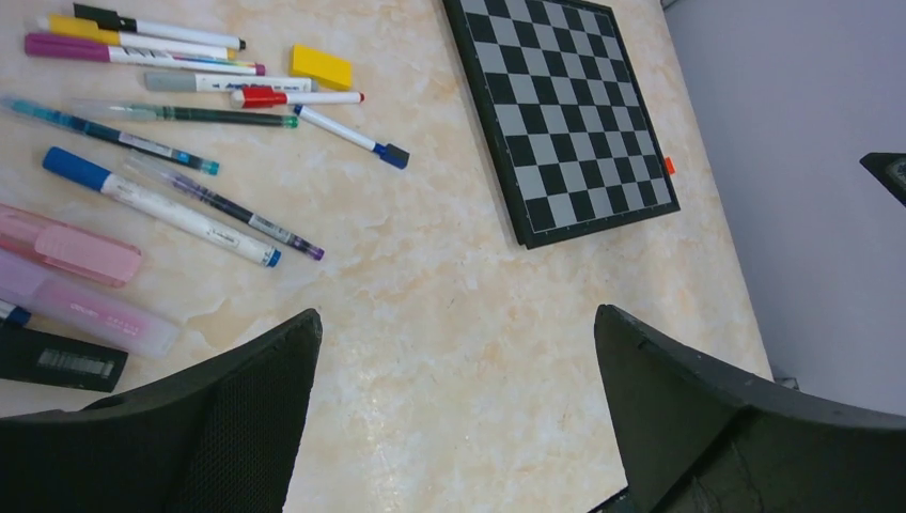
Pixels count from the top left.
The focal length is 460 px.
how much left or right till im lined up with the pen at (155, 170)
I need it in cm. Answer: Approximately 20.4 cm left.
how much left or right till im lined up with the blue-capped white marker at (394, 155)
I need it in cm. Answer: Approximately 5.9 cm left.
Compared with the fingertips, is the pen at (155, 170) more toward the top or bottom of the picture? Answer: The pen at (155, 170) is nearer the top of the picture than the fingertips.
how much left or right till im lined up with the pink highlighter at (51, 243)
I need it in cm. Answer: Approximately 23.5 cm left.
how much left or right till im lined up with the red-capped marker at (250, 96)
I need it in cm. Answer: Approximately 16.0 cm left.
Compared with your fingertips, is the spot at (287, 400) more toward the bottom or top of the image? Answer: The spot at (287, 400) is closer to the bottom edge than the fingertips.
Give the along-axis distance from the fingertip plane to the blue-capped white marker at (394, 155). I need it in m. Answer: About 0.252 m along the axis.
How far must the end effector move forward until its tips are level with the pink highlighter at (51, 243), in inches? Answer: 3.6 in from the fingertips.
